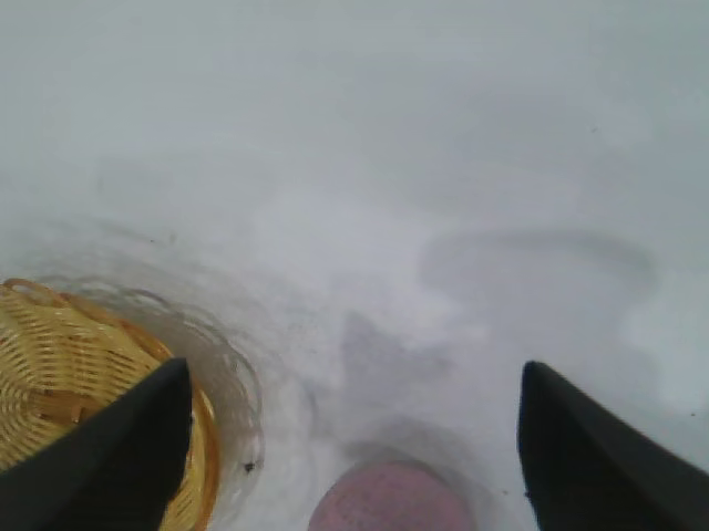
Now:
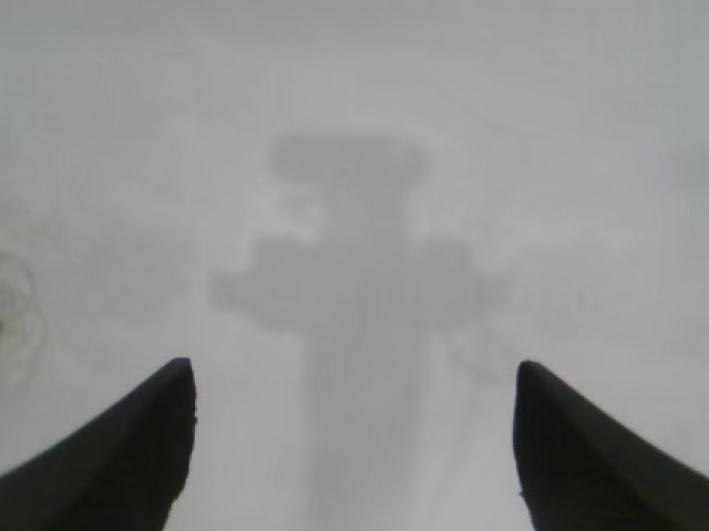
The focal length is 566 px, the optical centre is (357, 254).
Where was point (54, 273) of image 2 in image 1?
[330, 437]
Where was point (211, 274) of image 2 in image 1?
hidden
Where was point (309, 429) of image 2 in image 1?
out of view
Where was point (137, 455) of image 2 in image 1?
on the gripper
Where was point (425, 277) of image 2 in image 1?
out of view
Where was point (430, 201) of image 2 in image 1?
out of view
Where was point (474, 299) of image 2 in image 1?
out of view
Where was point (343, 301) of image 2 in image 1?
out of view
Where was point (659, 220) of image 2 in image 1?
out of view
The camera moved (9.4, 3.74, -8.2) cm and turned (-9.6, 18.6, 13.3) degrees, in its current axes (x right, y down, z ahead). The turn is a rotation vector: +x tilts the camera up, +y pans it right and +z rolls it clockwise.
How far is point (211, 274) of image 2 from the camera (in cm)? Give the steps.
Same point in image 1: hidden, so can't triangulate
Estimated depth: about 32.8 cm
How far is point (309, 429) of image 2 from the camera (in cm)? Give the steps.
Same point in image 1: out of view, so can't triangulate
Estimated depth: about 34.6 cm
